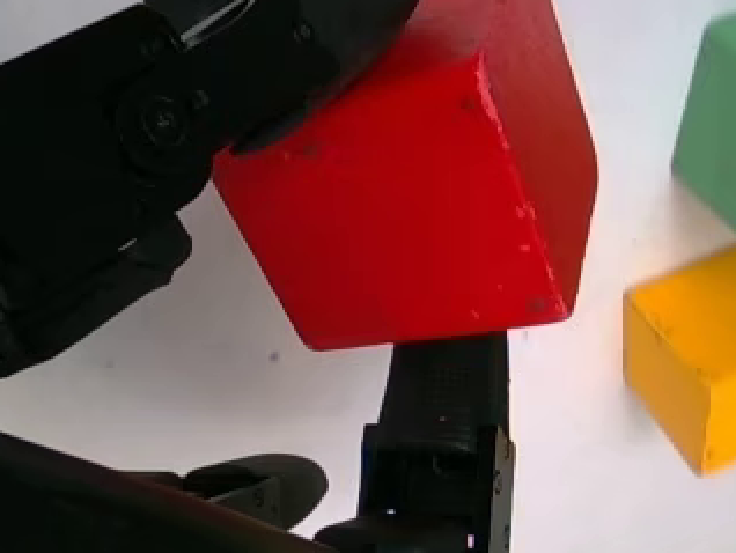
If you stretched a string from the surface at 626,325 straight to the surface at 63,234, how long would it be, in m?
0.239 m
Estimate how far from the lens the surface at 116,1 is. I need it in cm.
17.8 cm
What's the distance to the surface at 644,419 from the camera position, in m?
0.336 m
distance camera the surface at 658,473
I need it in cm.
36.3 cm
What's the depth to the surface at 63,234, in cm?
8.3 cm
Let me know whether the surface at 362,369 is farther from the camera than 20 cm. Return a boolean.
true
